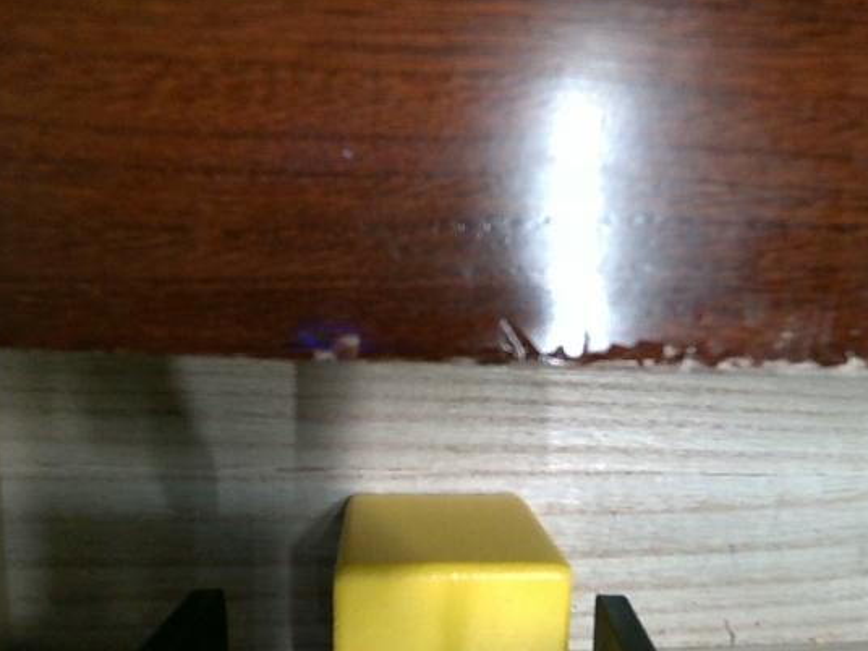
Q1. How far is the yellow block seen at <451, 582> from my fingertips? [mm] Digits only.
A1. 44

